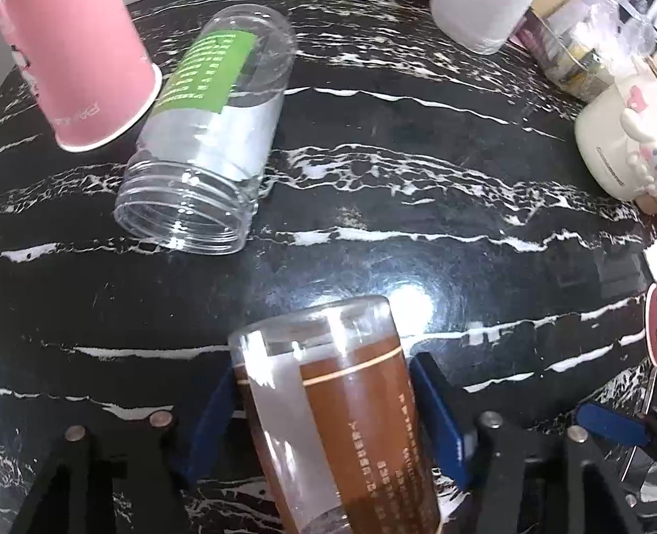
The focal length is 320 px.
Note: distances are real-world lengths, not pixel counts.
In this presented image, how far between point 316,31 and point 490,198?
0.605 ft

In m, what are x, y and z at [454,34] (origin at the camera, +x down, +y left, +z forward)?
(-0.221, -0.120, 0.223)

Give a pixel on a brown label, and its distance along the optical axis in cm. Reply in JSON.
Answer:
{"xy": [353, 428], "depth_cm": 8.3}

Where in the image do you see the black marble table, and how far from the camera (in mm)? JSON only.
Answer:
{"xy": [436, 207], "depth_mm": 171}

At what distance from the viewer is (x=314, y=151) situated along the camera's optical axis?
17.0 centimetres

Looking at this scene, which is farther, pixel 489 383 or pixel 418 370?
pixel 489 383

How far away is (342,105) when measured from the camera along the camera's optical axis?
0.597 ft

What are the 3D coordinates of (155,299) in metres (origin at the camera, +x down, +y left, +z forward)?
(0.016, 0.084, 0.137)

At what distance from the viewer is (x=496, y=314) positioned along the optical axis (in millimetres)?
160

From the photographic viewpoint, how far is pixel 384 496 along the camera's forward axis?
0.077 m

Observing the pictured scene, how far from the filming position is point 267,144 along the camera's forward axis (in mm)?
135

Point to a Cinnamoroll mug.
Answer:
(641, 135)

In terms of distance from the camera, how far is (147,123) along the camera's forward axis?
0.343 feet

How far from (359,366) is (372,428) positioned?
0.020 m

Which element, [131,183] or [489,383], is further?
[489,383]

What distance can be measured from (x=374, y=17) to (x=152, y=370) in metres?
0.318

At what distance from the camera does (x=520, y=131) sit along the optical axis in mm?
205

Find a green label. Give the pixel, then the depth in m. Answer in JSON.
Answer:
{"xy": [209, 73], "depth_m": 0.105}

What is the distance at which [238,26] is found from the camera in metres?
0.117

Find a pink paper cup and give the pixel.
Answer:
[70, 43]

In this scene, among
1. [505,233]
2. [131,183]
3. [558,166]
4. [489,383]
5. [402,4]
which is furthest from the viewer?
[402,4]

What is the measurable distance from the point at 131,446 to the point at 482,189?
21.4cm
